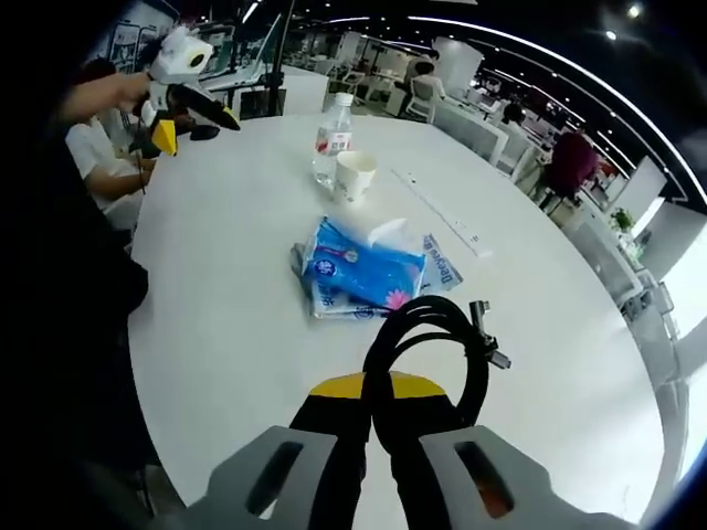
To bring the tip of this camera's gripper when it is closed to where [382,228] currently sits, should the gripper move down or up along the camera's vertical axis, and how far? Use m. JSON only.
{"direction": "up", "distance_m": 0.102}

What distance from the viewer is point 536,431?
0.752 feet

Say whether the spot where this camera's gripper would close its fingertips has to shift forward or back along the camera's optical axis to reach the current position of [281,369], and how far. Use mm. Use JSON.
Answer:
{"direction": "forward", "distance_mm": 95}

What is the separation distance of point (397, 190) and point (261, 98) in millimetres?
1927

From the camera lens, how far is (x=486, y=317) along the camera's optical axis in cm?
34.3

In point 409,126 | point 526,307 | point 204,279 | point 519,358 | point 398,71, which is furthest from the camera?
point 398,71

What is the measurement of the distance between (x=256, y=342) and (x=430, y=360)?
0.210 meters

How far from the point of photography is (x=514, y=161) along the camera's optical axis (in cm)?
187.3

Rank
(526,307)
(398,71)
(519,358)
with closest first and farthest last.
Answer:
(519,358) < (526,307) < (398,71)

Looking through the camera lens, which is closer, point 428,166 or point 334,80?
point 428,166

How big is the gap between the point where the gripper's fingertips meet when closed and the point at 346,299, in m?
0.151

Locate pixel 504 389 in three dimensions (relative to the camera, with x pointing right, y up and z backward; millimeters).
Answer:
(192, -174, -269)

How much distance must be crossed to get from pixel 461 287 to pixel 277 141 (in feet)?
1.882

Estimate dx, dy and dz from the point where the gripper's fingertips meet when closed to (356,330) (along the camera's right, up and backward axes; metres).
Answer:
(-0.030, -0.018, -0.149)

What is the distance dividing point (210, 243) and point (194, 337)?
0.149m

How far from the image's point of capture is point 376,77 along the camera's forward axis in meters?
3.316

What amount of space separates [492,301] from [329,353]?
11.19 inches

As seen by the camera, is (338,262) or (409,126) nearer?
(338,262)

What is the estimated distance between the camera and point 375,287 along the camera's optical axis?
0.268 metres

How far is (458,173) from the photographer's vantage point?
27.08 inches

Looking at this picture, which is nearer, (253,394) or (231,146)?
(253,394)

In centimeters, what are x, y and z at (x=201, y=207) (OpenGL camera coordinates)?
(-30.4, 11.2, -32.7)

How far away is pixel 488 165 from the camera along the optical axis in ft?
3.001

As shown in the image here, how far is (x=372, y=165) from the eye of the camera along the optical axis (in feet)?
1.234

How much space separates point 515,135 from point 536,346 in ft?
8.701

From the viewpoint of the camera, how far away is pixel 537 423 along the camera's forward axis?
0.238 metres

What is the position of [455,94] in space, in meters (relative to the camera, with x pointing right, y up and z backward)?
(1.504, 3.158, -3.141)
